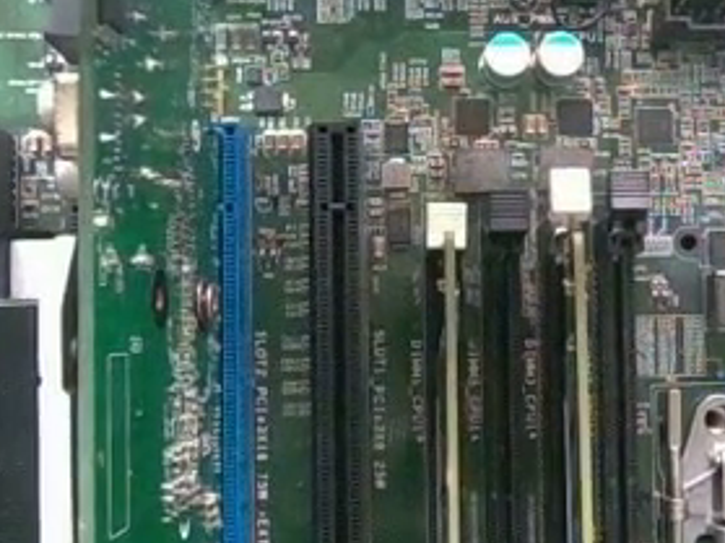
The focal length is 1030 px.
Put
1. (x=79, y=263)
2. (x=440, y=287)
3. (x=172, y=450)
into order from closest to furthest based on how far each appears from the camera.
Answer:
(x=79, y=263) → (x=172, y=450) → (x=440, y=287)

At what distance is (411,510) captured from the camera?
182 mm

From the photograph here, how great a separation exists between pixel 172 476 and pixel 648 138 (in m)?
0.101

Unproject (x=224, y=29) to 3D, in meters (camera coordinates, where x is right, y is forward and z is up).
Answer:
(-0.024, 0.191, 0.043)

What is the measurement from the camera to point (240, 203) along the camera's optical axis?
0.600ft

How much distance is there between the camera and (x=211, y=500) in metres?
0.165

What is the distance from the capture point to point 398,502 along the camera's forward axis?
183mm

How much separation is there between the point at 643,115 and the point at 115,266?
0.103 meters

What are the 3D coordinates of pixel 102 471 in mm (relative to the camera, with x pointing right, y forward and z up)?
(-28, 119, -22)

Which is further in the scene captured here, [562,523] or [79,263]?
[562,523]

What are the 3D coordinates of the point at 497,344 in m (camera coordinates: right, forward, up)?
(0.024, 0.181, -0.013)

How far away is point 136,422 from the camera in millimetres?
131

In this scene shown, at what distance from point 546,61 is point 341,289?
53mm

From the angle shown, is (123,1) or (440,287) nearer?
(123,1)

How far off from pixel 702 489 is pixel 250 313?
8.6 centimetres

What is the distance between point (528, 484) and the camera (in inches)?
7.06

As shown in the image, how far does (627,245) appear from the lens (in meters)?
0.172

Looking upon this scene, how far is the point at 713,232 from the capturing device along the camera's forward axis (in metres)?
0.181

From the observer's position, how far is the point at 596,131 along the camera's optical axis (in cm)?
18.5

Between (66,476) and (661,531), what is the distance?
10.7cm

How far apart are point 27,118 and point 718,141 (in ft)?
0.407

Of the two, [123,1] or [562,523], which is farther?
[562,523]

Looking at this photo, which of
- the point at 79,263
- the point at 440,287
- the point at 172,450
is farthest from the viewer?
the point at 440,287
